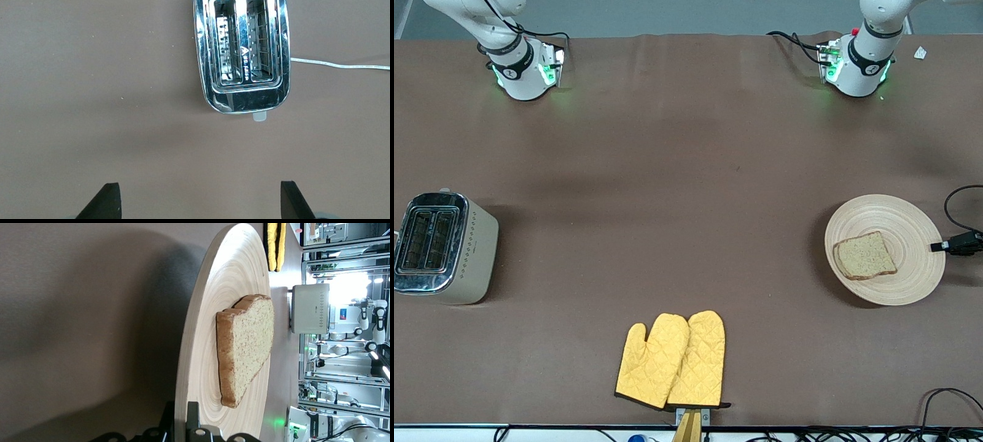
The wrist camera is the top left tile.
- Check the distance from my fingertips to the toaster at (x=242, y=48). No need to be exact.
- 32 centimetres.
